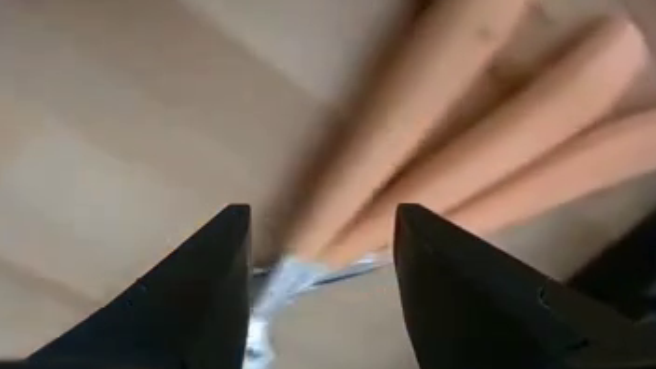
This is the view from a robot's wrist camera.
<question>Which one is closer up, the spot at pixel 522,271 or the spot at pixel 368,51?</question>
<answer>spot at pixel 522,271</answer>
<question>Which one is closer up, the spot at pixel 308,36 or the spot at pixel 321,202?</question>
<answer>spot at pixel 308,36</answer>
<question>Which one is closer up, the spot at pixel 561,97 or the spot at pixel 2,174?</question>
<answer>spot at pixel 2,174</answer>
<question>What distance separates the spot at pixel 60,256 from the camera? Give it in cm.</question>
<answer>17.8</answer>
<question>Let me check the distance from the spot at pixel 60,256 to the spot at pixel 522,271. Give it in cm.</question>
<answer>14.2</answer>
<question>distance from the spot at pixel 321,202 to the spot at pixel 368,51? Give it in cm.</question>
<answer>4.9</answer>
